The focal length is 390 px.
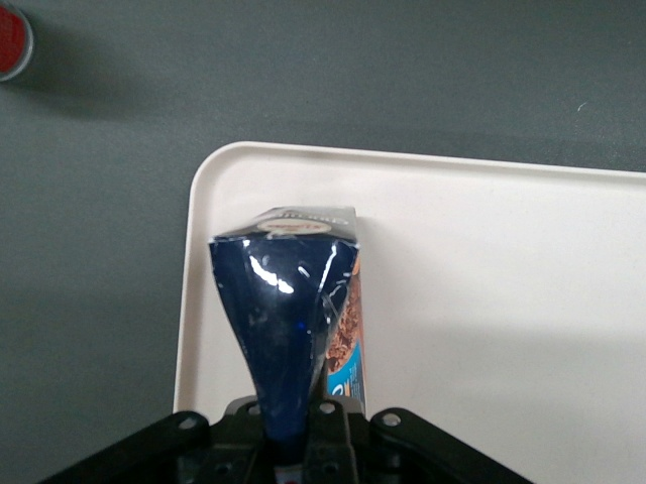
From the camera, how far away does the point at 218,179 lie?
238 mm

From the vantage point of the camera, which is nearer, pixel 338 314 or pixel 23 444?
pixel 338 314

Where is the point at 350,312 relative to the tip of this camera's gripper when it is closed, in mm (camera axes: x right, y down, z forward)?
(24, -22, 22)

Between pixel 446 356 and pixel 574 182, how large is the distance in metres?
0.129

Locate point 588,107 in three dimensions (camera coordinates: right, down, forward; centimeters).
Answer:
(15.6, -8.3, 23.0)

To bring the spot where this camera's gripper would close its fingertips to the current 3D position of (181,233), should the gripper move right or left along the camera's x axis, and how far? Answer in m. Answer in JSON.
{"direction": "left", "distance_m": 0.077}

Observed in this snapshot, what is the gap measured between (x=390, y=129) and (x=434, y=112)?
0.093 ft

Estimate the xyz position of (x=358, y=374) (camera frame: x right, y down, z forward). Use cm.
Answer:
(1.5, 6.0, 18.3)

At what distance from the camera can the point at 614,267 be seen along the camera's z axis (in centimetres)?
23.3

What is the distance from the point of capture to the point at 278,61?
0.237 meters

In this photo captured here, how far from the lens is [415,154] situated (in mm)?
234

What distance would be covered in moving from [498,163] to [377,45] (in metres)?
0.101

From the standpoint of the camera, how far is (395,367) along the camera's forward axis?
0.778ft

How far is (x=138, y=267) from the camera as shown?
0.244 meters

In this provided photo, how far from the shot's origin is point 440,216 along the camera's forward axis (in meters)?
0.234

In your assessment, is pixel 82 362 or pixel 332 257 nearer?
pixel 332 257

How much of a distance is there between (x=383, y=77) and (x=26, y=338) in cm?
27.7

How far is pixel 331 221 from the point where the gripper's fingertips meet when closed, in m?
0.065

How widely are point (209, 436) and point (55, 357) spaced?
0.199 meters

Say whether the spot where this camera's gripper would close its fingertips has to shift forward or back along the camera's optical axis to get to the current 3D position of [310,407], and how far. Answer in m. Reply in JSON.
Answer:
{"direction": "back", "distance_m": 0.045}

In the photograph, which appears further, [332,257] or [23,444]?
[23,444]

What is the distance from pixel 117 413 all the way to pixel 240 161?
17.7cm

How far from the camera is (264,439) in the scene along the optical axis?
0.335 ft

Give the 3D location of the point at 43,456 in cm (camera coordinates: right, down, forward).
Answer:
(-18.0, 13.4, 25.0)

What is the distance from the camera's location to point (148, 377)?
245 mm
